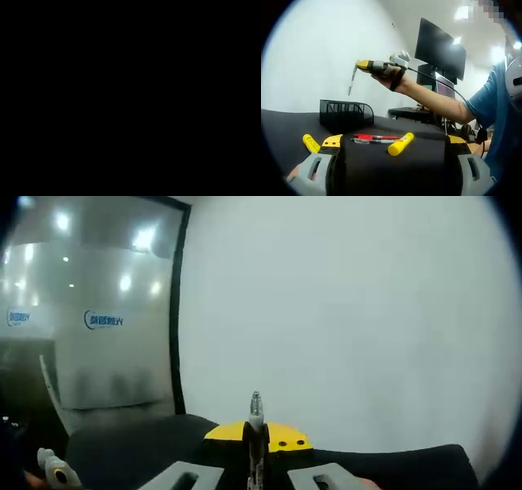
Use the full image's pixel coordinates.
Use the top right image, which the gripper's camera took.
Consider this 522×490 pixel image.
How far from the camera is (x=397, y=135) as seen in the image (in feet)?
0.980

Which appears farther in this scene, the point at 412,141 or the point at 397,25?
the point at 397,25

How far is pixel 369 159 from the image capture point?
0.138 m

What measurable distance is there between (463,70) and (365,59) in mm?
980

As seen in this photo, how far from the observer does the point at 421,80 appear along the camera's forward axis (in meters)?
1.095

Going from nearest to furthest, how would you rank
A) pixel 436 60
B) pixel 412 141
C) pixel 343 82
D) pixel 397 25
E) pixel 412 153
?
1. pixel 412 153
2. pixel 412 141
3. pixel 436 60
4. pixel 343 82
5. pixel 397 25

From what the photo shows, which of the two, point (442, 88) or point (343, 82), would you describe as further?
point (343, 82)

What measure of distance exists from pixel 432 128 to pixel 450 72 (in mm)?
514

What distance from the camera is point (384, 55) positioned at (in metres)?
1.063

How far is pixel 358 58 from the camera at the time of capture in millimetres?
681

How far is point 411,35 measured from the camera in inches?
63.05

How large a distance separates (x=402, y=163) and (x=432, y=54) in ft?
2.035

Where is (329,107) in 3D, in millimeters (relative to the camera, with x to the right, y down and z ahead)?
(-212, 33, 227)

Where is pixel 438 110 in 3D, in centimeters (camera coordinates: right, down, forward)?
(15.7, 4.4, 27.1)

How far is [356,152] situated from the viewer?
0.498 ft

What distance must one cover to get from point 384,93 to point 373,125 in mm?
801

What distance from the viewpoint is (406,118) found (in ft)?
3.919
